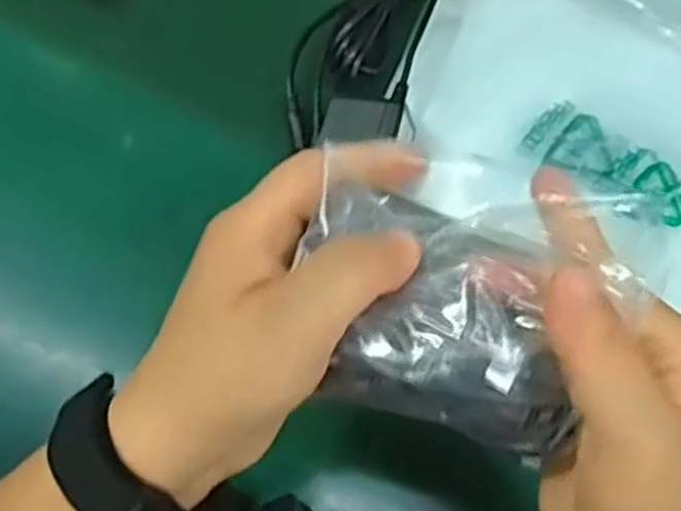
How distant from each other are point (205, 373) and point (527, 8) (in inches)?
10.43

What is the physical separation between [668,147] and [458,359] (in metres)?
0.196

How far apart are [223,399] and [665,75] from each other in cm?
26.9

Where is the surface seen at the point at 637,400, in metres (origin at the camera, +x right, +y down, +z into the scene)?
(0.077, 0.038, 0.207)

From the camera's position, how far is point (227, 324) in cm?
24.1

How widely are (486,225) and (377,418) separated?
10.54 inches

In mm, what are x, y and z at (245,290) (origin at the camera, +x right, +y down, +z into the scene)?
(-28, 12, 244)

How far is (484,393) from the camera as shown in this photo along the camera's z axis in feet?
0.779

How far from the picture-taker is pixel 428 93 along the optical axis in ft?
1.332

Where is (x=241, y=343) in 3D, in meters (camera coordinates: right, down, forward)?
(-0.029, 0.027, 0.239)

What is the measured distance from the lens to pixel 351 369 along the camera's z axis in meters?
0.248

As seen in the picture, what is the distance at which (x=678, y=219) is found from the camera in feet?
1.209

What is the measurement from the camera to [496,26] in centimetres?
41.6

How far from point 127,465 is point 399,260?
0.338ft

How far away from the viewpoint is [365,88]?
0.414 metres

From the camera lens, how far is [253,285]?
24.5cm

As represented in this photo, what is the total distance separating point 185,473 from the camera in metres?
0.249

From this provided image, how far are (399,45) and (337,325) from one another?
221mm
